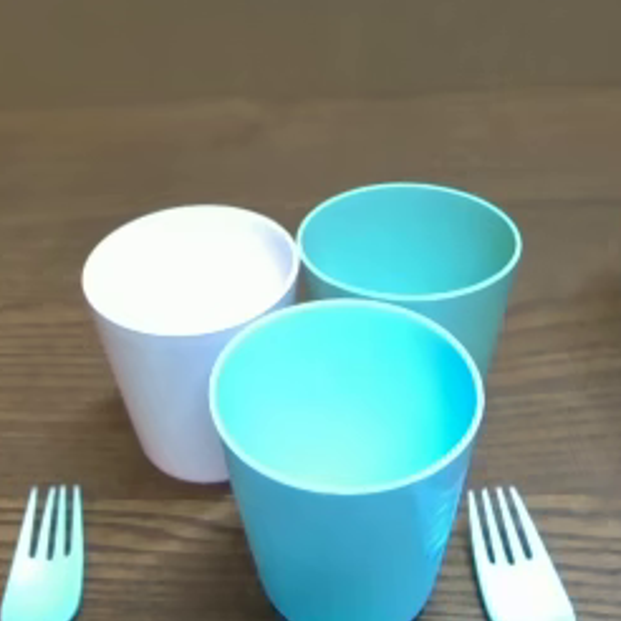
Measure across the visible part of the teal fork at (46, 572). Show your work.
Real size ≈ 2.5 cm
Opposite edges: (14, 564), (83, 581)
Size in the image = √((83 - 14)² + (581 - 564)²) = 71 px
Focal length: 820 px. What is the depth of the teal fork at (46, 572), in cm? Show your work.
Distance = focal length × real size / size in the image = 820 × 2.5 / 71 = 28.9 cm
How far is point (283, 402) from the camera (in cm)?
26.6
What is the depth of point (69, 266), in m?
0.44
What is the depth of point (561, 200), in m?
0.46
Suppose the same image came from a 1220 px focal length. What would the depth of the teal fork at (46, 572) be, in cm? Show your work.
Distance = focal length × real size / size in the image = 1220 × 2.5 / 71 = 43.0 cm
